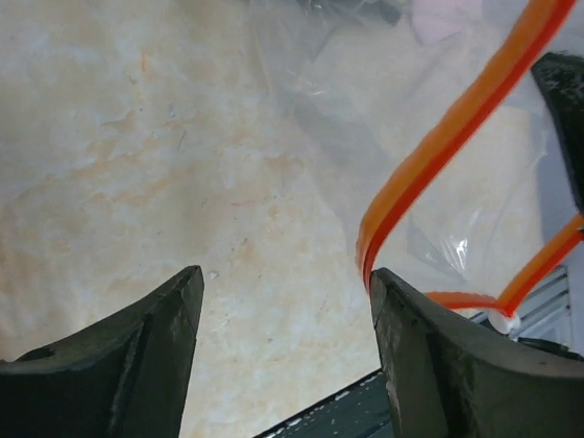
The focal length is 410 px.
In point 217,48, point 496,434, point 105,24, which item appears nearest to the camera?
point 496,434

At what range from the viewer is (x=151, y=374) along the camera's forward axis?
0.094 metres

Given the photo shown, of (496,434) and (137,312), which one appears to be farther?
(137,312)

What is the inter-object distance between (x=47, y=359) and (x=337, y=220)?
0.386 meters

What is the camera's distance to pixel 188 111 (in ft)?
1.155

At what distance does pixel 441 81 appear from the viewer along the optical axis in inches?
21.44

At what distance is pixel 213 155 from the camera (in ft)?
1.197

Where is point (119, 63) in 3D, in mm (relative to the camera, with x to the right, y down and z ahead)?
(-137, -124, 321)

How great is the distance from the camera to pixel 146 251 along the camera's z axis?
33.2 cm

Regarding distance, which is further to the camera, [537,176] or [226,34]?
[537,176]

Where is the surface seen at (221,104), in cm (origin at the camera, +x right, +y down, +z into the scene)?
(-6.4, -10.3, 37.0)

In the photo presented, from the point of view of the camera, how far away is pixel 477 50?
23.22 inches

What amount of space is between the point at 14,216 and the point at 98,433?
0.271 m

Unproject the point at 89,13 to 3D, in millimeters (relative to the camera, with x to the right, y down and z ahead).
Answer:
(-155, -158, 309)

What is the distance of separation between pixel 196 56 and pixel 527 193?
567 mm

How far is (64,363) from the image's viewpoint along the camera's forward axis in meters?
0.066

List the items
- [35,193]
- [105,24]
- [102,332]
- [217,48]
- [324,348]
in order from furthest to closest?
1. [324,348]
2. [217,48]
3. [105,24]
4. [35,193]
5. [102,332]

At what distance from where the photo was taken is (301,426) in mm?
414

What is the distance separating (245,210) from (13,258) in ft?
0.616

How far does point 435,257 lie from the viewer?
0.534m

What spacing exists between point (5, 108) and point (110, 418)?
0.289m

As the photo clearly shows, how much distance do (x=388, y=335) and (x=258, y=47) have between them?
33.9cm

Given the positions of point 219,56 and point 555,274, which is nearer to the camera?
point 219,56
